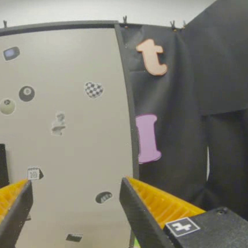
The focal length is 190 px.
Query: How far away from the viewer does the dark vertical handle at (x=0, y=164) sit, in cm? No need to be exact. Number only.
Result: 37
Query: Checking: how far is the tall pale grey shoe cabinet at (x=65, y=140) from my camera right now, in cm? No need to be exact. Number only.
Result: 43
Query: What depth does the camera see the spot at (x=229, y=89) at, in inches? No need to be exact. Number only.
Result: 38
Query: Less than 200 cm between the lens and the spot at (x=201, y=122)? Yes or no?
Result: yes
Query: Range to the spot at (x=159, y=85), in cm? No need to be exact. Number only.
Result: 113
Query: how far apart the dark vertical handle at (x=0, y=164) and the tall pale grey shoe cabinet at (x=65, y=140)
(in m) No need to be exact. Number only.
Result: 0.17
